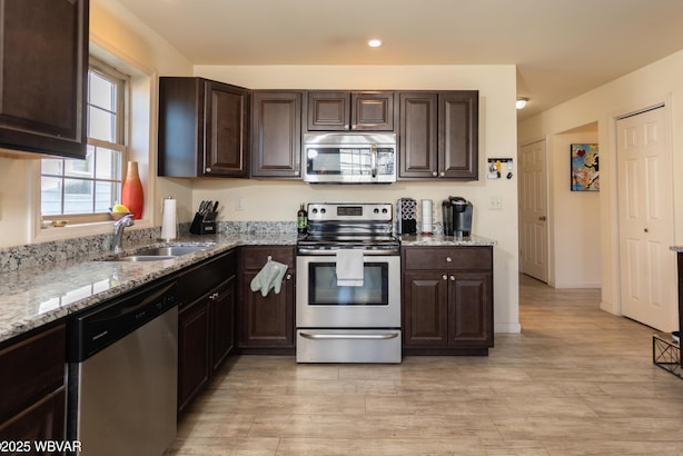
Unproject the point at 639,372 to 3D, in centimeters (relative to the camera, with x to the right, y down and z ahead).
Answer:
(207, 100, 256)

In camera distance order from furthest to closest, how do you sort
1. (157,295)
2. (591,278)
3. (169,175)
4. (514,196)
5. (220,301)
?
(591,278) → (514,196) → (169,175) → (220,301) → (157,295)

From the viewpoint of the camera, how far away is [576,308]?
4.18 metres

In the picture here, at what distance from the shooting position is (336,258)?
2745 millimetres

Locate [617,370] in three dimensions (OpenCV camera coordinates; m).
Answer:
(1.94, 1.00, 2.58)

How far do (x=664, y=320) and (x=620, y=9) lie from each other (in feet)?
8.88

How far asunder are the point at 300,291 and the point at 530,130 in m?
4.88

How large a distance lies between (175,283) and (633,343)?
3586mm

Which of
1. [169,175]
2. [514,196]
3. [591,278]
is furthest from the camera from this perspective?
[591,278]

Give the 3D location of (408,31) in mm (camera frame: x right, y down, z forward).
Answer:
(503, -1465, 2790)

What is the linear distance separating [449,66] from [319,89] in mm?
1240

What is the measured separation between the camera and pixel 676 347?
2626 millimetres

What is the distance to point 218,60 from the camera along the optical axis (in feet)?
11.2

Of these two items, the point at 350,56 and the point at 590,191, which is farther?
the point at 590,191

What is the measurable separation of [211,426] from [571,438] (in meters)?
1.82

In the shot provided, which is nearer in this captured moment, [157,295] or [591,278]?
[157,295]

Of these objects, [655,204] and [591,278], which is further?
[591,278]

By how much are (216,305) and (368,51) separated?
2.36 metres

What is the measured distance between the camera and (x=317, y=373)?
261cm

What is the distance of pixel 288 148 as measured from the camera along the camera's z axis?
10.4 ft

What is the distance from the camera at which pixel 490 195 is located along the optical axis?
11.3ft

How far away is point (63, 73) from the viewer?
4.87 ft

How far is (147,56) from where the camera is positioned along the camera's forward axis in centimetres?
276
